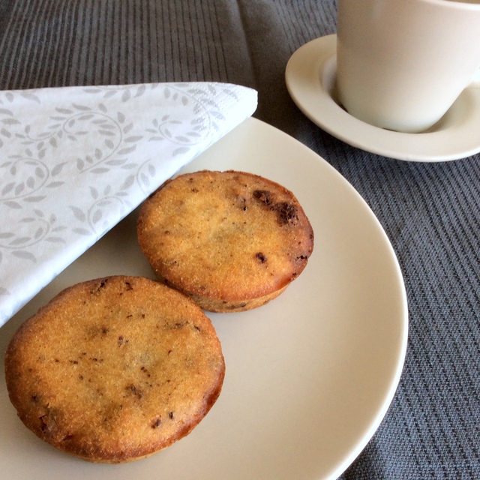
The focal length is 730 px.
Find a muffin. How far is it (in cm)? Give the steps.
Location: (115, 369)
Edge pixels: (7, 385), (221, 352)
Apparent size = √((221 - 7)² + (385 - 352)²) = 217 px
Physical size ≈ 7.5 cm
Depth = focal length × physical size / apparent size = 730 × 7.5 / 217 = 25.2 cm
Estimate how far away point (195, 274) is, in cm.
28.1
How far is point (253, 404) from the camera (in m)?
0.266
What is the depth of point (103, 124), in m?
0.322
